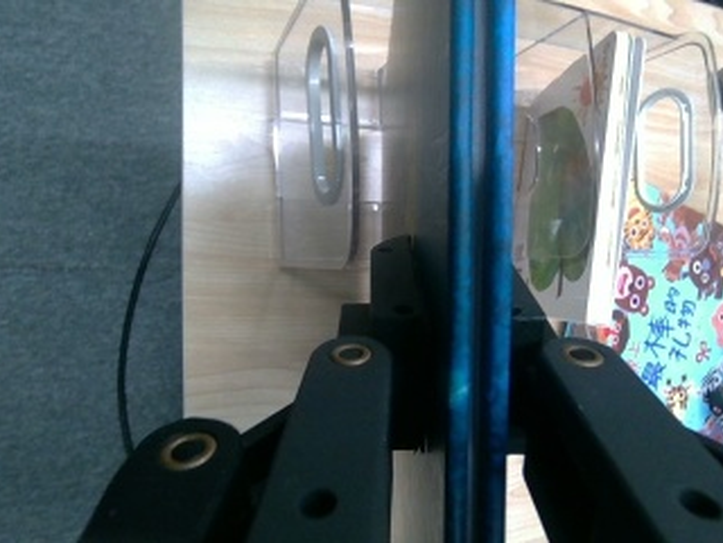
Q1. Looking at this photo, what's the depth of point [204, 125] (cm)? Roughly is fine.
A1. About 32 cm from the camera.

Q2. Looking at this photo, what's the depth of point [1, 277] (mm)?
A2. 836 mm, roughly.

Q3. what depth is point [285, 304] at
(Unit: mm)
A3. Roughly 345 mm.

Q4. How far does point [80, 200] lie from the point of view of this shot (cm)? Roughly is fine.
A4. The camera is 87 cm from point [80, 200].

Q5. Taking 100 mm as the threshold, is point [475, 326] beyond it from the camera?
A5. No

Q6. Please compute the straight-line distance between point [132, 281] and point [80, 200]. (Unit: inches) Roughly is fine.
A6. Just about 6 in.

